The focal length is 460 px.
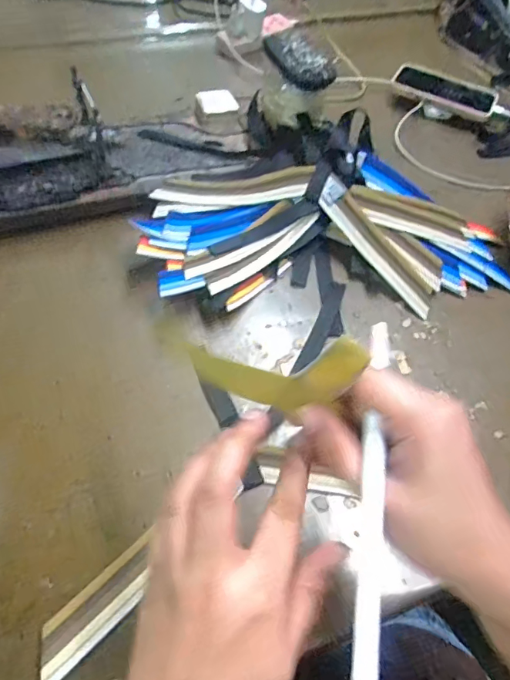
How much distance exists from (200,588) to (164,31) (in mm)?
926

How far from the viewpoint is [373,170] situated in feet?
1.700

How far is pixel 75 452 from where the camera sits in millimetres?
366

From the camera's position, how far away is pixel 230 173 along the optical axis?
1.746 ft

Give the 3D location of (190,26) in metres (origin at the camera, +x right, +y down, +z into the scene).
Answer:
(-0.116, -0.565, 0.829)

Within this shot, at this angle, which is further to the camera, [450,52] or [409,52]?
[409,52]

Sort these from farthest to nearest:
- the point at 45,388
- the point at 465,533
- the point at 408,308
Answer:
the point at 408,308, the point at 45,388, the point at 465,533

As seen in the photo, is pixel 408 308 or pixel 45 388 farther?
pixel 408 308

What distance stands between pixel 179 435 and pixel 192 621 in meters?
0.189

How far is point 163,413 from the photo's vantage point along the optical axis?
385 mm

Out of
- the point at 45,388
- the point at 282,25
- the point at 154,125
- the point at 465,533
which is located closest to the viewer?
the point at 465,533

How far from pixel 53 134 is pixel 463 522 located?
499mm

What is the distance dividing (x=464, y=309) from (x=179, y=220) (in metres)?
0.313

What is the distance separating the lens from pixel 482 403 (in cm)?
41.4

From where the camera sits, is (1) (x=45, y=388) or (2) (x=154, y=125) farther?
(2) (x=154, y=125)

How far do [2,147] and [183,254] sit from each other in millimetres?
217

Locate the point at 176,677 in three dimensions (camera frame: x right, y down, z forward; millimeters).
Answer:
(-32, 138, 188)

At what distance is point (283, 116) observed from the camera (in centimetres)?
54.1

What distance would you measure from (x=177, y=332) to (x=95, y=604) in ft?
0.734

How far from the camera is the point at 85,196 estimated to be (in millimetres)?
492

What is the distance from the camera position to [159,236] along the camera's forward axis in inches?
18.29

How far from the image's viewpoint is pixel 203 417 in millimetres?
376

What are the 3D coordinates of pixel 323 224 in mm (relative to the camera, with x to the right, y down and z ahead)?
(76, -127, 508)
